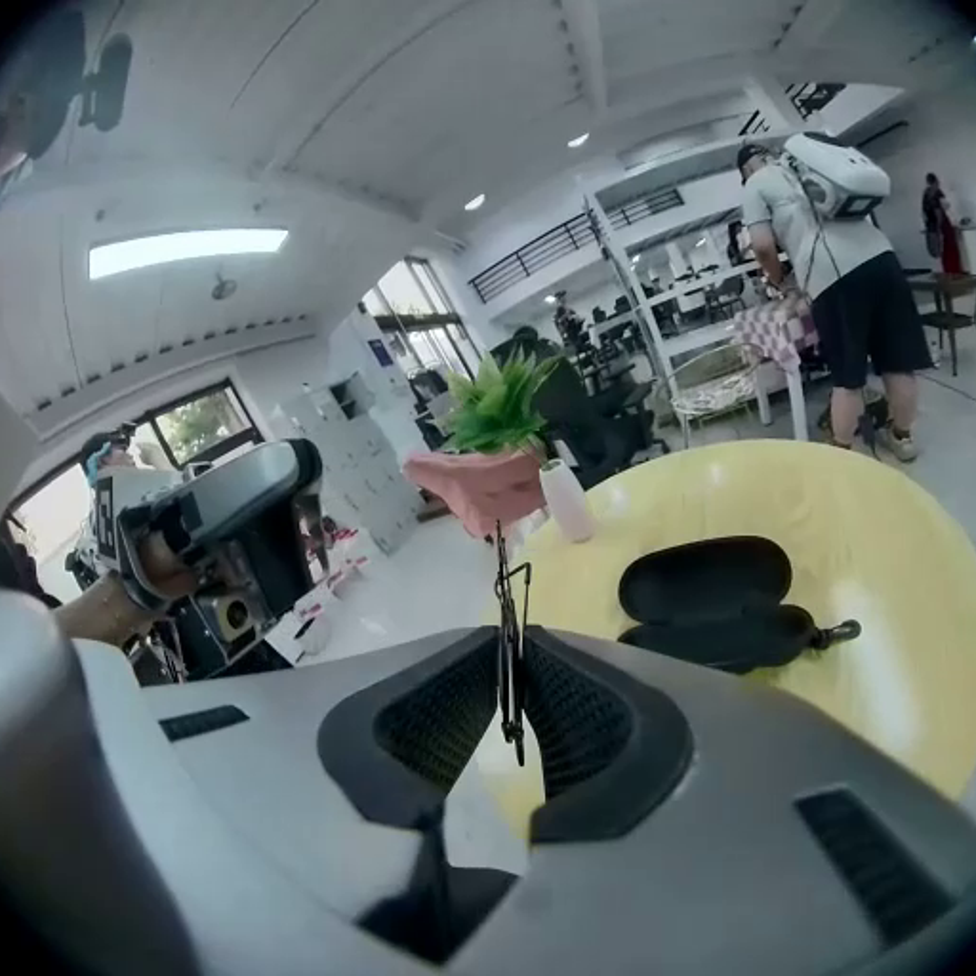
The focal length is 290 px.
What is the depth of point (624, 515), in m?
0.430
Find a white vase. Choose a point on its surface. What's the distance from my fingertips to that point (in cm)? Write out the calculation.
Where the fingertips would meet: pixel (493, 622), depth ≈ 10.7 cm
White vase: pixel (561, 488), depth ≈ 39.9 cm
Forward = object depth − fingertip depth = 39.9 − 10.7 = 29.2 cm
Right of the fingertips ≈ 7.6 cm
Down from the fingertips ≈ -5.0 cm
Distance = √(forward² + right² + down²) = √(29.2² + 7.6² + (-5.0)²) = 30.6 cm
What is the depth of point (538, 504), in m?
1.583
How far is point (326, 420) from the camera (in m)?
2.564
